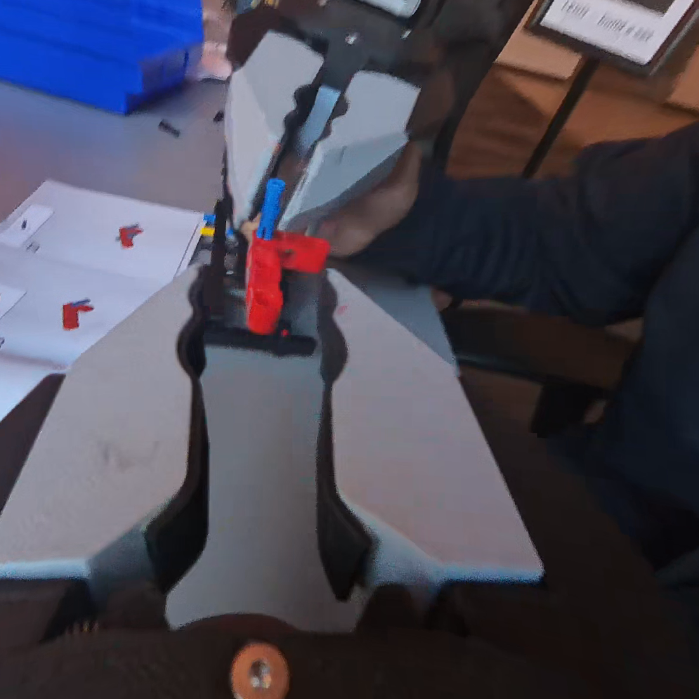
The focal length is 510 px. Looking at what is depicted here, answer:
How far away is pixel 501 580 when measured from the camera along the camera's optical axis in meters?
0.068

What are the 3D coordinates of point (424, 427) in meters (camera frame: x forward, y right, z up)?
(0.087, 0.011, -0.012)

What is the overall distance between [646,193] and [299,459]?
289 millimetres

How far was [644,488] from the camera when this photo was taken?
31.7cm

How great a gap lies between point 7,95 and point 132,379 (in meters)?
0.531

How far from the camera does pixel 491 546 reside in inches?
2.81

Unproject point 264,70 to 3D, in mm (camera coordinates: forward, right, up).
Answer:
(165, -30, 95)

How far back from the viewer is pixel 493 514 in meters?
0.075

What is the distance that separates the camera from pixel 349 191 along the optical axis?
154 mm

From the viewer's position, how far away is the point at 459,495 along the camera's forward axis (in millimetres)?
77

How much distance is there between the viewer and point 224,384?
0.267m

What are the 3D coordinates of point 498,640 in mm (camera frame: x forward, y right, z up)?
(62, 15, -32)

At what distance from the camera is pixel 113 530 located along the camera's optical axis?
0.064 metres

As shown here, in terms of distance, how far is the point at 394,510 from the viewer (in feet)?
0.241
